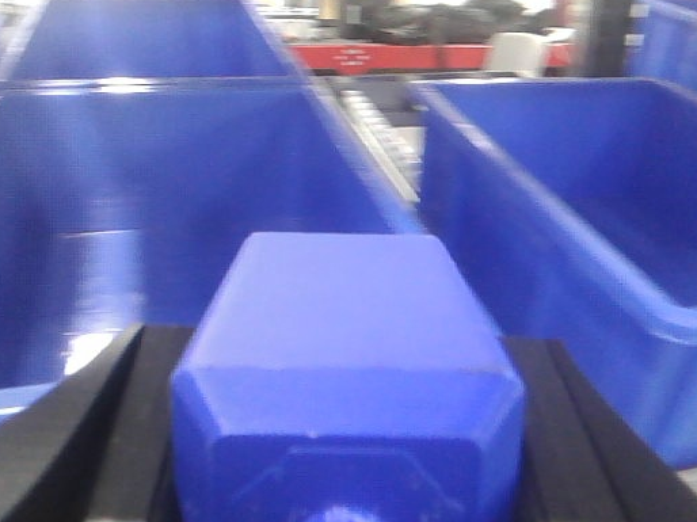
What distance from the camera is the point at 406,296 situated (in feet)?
0.344

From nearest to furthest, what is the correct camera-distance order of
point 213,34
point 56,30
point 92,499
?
1. point 92,499
2. point 56,30
3. point 213,34

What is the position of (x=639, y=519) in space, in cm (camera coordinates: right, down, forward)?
(3.1, 2.7, 7.4)

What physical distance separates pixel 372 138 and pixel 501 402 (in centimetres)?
101.6

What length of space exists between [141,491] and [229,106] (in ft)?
2.274

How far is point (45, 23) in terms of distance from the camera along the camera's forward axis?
986 mm

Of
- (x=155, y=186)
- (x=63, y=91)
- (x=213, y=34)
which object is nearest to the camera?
(x=63, y=91)

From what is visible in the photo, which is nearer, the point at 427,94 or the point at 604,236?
the point at 427,94

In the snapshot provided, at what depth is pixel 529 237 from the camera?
1.792 feet

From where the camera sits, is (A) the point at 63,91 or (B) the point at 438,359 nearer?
(B) the point at 438,359

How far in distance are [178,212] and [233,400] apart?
726 millimetres

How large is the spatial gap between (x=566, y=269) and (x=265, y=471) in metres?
0.463

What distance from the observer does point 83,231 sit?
29.82 inches

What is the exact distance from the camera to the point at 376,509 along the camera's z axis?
0.248 feet

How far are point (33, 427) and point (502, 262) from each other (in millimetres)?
553

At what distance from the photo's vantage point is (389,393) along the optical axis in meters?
0.079

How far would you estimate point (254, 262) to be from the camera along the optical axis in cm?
11.8

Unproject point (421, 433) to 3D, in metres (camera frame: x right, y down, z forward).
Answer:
(0.008, 0.019, 0.073)

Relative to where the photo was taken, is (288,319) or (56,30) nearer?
(288,319)

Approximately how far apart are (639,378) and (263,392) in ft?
1.430

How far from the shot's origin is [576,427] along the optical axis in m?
0.090

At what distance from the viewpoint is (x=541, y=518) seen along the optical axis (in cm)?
7.5

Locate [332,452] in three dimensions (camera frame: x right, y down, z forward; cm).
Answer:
(-0.2, 2.0, 7.2)
